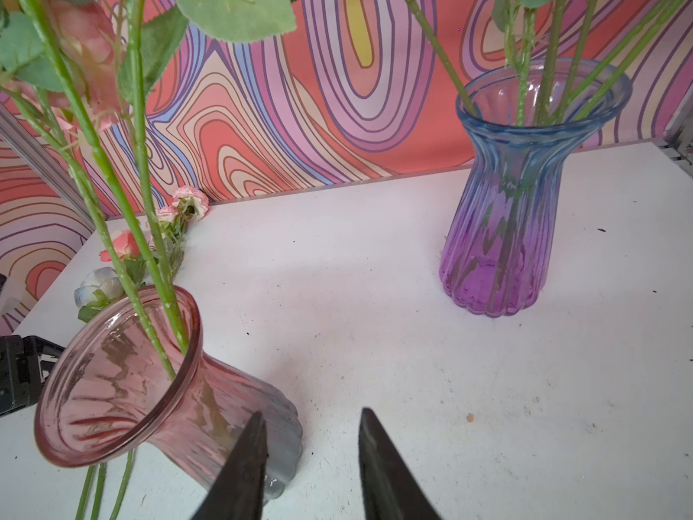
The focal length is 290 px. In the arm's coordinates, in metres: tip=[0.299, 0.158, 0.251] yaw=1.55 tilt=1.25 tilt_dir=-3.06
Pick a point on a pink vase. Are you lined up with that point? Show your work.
Pink vase: pixel (111, 403)
Where the gripper would land if it went straight down: (378, 510)
Offset right in the image ≈ -0.138 m
Offset up in the image ≈ 0.037 m
Image right, in the arm's axes = (cos(yaw), sin(yaw)) = (cos(1.55), sin(1.55)) = (0.021, 1.000)
Image up, in the arm's axes = (-sin(yaw), cos(yaw)) = (-1.000, 0.021)
Move = offset right × image right + offset up × image up = -0.138 × (0.021, 1.000) + 0.037 × (-1.000, 0.021) = (-0.040, -0.137) m
Target = tip + move = (0.299, 0.158) + (-0.040, -0.137) = (0.259, 0.021) m
Distance to move = √((-0.040)² + (-0.137)²) = 0.143 m
Lined up (within 0.02 m)? 0.143 ≥ 0.02, so no
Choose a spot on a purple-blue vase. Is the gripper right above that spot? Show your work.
Purple-blue vase: pixel (498, 242)
Where the gripper would land if it went straight down: (378, 510)
Offset right in the image ≈ 0.153 m
Offset up in the image ≈ 0.171 m
Image right, in the arm's axes = (cos(yaw), sin(yaw)) = (cos(1.55), sin(1.55)) = (0.021, 1.000)
Image up, in the arm's axes = (-sin(yaw), cos(yaw)) = (-1.000, 0.021)
Move = offset right × image right + offset up × image up = 0.153 × (0.021, 1.000) + 0.171 × (-1.000, 0.021) = (-0.168, 0.157) m
Target = tip + move = (0.299, 0.158) + (-0.168, 0.157) = (0.131, 0.315) m
Distance to move = √((-0.168)² + 0.157²) = 0.230 m
Lined up (within 0.02 m)? 0.230 ≥ 0.02, so no
